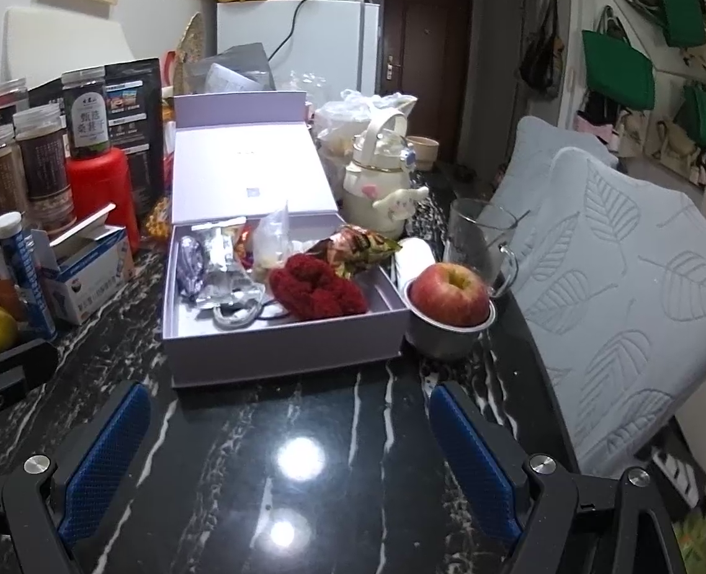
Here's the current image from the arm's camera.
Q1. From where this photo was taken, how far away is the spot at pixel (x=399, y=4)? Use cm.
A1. 307.1 centimetres

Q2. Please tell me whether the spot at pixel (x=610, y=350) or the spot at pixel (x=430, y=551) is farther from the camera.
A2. the spot at pixel (x=610, y=350)

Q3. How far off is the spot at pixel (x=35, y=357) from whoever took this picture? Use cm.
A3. 10.4 centimetres

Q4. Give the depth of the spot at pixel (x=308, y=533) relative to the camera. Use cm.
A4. 22.1 centimetres

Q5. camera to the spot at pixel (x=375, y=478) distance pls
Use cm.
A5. 26.5 centimetres

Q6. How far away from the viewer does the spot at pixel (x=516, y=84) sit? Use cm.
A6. 265.7 centimetres

